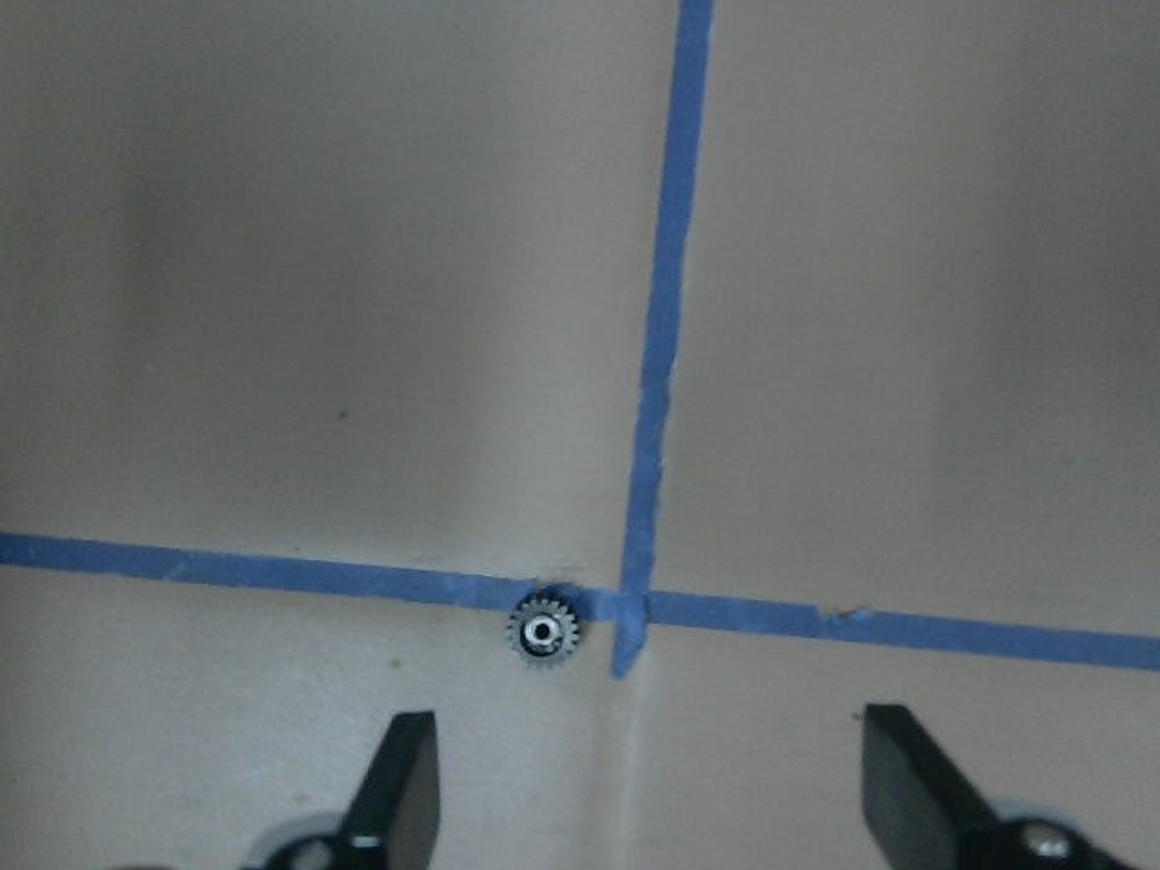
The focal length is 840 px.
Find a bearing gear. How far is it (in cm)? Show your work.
Pixel: (541, 624)
Edge pixels: (518, 604), (568, 654)
Span in the image = sqrt((568 - 518)^2 + (654 - 604)^2) = 71 px
Real span ≈ 2.1 cm
Distance from the camera = focal length * real span / span in the image = 840 * 2.1 / 71 = 24.8 cm
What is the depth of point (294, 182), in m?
0.253
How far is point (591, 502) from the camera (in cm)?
25.3
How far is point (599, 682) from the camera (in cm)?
25.5
